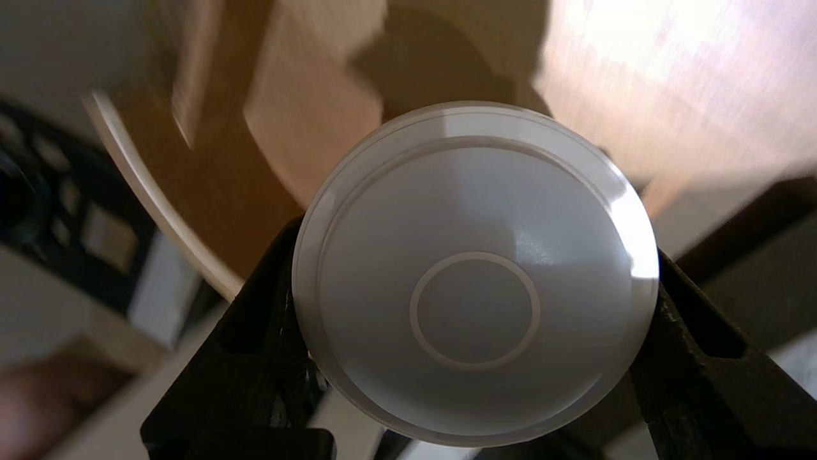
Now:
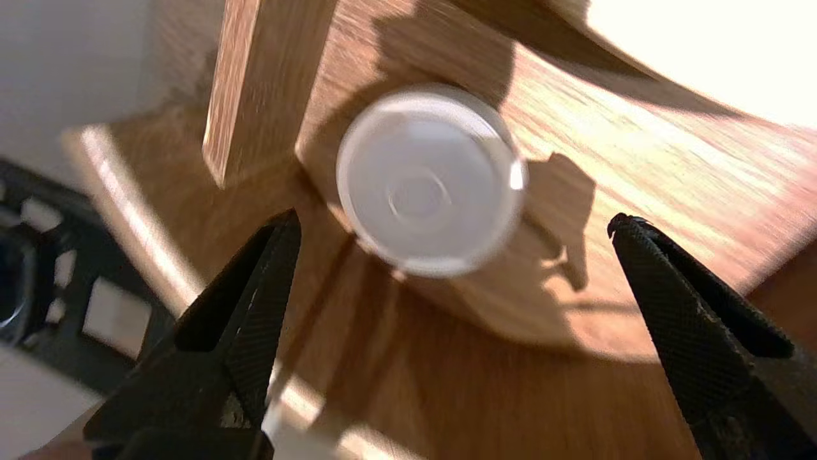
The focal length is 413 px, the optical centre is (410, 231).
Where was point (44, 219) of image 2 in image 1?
[52, 160]
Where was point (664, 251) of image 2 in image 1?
on the gripper
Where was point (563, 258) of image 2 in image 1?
hidden
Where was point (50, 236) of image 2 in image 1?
[56, 174]
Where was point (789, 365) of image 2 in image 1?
on the gripper
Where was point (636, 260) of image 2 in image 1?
on the gripper
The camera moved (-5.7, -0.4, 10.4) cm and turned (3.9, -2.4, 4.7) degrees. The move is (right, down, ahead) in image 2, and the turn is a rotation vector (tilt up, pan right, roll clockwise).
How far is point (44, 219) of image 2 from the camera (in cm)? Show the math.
Same point in image 1: (52, 160)
Lens distortion: small
With the camera's turn undone = (52, 160) rotated by (-3.9, 2.4, -4.7) degrees = (80, 218)
Shift in x = 80 − 44 = 36 px
Pixels from centre = 80 − 410 = -330 px
Depth = (focal length × move right − pixels from centre × move ahead) / shift = (413 × (-5.7) − (-330) × 10.4) / 36 = (-2354.1 − (-3432)) / 36 = 1077.9 / 36 = 29.9 cm
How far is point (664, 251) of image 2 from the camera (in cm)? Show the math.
Same point in image 1: it moves with the camera, so can't triangulate
Depth ≈ 9.5 cm
